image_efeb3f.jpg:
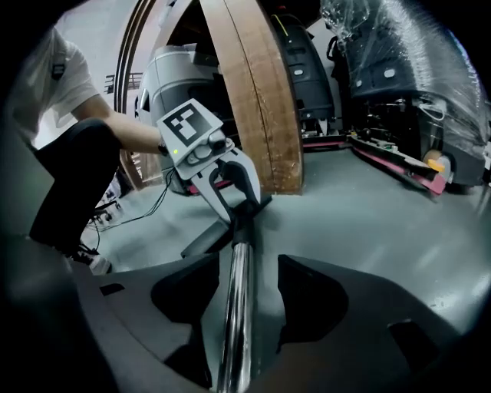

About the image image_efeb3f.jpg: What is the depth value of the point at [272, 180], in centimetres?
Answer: around 32.6 centimetres
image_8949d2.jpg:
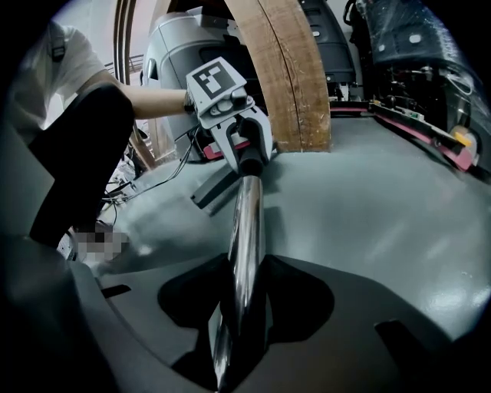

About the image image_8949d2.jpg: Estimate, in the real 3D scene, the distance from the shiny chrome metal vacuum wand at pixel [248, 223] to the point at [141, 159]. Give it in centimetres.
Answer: around 212.0 centimetres
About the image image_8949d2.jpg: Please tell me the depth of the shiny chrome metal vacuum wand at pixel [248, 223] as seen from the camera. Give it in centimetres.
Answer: around 10.8 centimetres
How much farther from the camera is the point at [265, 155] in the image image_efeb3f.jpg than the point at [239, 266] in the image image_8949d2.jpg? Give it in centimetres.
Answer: 20.9 centimetres
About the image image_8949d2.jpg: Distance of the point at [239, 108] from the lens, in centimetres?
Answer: around 17.9 centimetres
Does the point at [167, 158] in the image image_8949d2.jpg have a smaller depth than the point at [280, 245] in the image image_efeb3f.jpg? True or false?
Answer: false
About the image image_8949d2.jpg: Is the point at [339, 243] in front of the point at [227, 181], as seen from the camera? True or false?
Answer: true
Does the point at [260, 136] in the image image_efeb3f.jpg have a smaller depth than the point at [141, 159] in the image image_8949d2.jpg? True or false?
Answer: true
